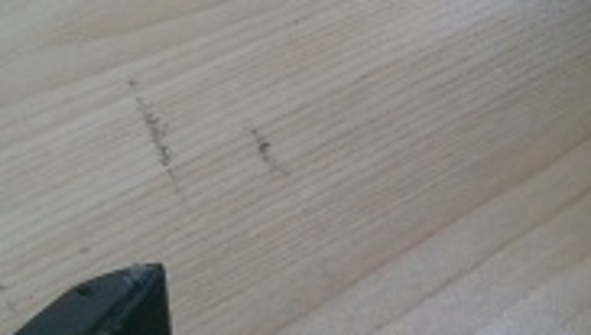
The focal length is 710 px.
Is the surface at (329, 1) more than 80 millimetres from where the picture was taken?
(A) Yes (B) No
(A)
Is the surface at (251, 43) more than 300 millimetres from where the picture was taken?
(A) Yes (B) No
(B)
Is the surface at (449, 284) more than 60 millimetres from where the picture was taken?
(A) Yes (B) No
(A)
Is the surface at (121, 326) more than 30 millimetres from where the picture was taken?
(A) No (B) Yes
(B)
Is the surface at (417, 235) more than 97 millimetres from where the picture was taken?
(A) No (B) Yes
(B)
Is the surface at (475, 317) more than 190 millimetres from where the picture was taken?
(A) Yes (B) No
(B)
